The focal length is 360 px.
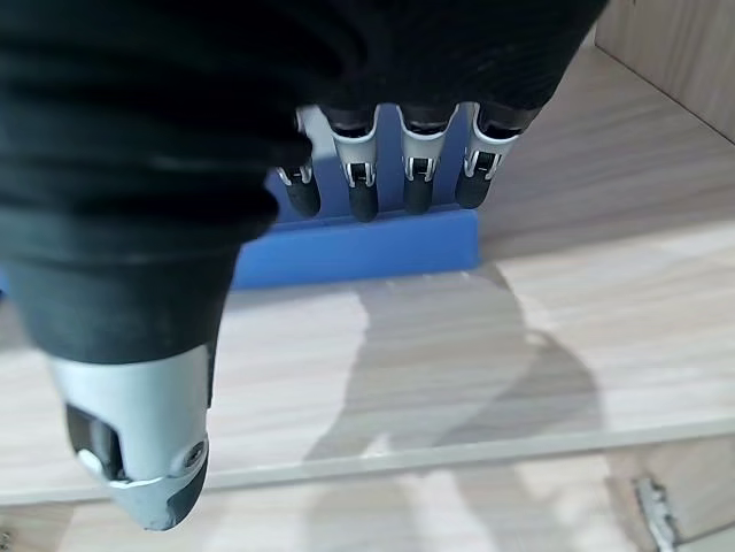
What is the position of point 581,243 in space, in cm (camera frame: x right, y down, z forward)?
(12.7, -2.7, 19.8)

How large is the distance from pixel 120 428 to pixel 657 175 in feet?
0.952

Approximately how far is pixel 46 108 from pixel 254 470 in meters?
0.157

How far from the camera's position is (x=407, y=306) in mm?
197

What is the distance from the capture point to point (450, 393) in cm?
16.1

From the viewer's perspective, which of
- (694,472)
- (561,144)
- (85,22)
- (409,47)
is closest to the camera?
(85,22)

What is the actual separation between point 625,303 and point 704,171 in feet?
0.386

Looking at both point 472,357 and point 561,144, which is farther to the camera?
point 561,144

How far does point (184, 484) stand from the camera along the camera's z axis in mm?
81

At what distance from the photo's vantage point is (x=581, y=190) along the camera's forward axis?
225mm

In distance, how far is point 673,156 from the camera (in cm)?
22.5

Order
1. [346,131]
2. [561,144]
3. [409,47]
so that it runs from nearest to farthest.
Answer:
[409,47]
[346,131]
[561,144]

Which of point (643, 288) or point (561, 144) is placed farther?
point (561, 144)

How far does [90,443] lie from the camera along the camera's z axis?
0.220 ft

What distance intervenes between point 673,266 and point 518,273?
2.73 inches

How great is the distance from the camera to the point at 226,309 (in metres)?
0.230

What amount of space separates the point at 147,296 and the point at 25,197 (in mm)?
19

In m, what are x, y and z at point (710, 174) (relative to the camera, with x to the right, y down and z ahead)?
(0.212, -0.069, 0.208)

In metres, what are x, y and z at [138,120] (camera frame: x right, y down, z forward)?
(-0.025, -0.020, 0.043)

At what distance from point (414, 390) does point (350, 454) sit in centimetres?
4.0

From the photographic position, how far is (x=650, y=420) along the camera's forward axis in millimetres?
135

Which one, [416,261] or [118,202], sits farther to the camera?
[416,261]

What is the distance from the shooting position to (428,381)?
0.549 feet
